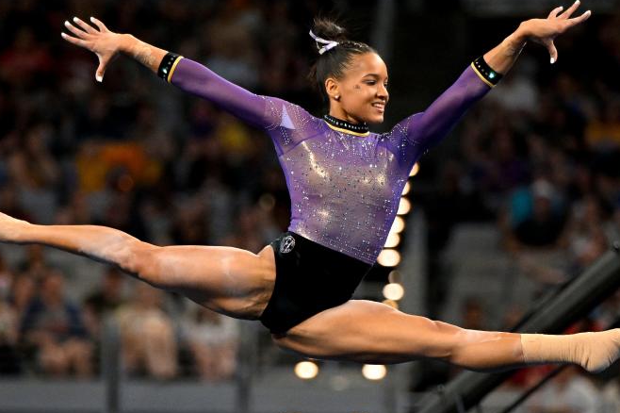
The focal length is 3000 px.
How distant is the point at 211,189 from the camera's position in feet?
75.1

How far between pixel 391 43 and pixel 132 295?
780 centimetres

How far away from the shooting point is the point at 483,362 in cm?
901

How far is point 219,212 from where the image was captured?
22658 mm

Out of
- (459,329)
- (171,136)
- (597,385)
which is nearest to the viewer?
(459,329)

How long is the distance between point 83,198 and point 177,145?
112 inches

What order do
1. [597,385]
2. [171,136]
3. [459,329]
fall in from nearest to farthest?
[459,329]
[597,385]
[171,136]

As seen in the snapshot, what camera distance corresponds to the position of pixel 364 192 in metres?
9.37

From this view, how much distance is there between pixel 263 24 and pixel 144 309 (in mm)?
7141

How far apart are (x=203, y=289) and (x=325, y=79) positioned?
2.86 ft

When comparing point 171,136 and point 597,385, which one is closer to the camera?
point 597,385

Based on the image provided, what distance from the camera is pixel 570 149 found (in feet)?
76.2

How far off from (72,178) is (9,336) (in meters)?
4.02

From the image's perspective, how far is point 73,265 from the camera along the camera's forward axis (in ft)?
72.6

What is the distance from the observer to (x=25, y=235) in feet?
30.1

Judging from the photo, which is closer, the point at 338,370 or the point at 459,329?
the point at 459,329

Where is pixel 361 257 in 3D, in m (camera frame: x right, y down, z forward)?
(0.16, 0.16, 9.34)

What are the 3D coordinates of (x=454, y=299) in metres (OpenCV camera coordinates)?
(1.05, 0.68, 21.83)

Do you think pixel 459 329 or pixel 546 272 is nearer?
pixel 459 329

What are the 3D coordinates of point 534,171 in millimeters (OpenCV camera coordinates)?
(1722, -271, 22996)

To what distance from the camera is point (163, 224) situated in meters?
22.4

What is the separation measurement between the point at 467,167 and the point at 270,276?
48.2 feet

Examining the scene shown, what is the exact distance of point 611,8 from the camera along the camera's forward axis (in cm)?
2648
